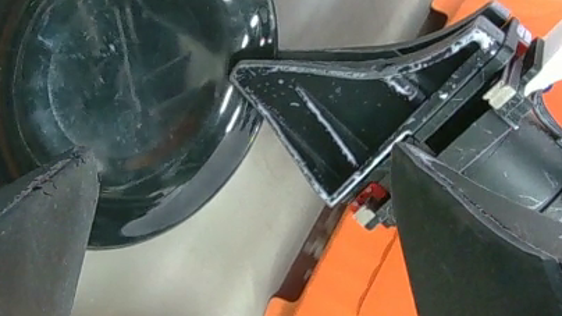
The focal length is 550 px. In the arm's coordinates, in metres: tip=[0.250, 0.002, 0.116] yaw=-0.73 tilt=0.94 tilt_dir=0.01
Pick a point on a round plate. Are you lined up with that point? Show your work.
Round plate: pixel (111, 24)
Spot straight below the gripper: (68, 84)
Gap right in the picture ≈ 0.020 m
Gap up in the picture ≈ 0.022 m
Picture right, in the arm's axes = (cos(yaw), sin(yaw)) = (cos(-0.73), sin(-0.73)) = (0.745, -0.667)
Picture up, in the arm's axes = (-sin(yaw), cos(yaw)) = (0.667, 0.745)
Move = gap right × picture right + gap up × picture up = 0.020 × (0.745, -0.667) + 0.022 × (0.667, 0.745) = (0.030, 0.003) m
Target = tip + move = (0.250, 0.002) + (0.030, 0.003) = (0.280, 0.005) m
Distance to move = √(0.030² + 0.003²) = 0.030 m
Lined up (within 0.02 m)? 0.030 ≥ 0.02, so no
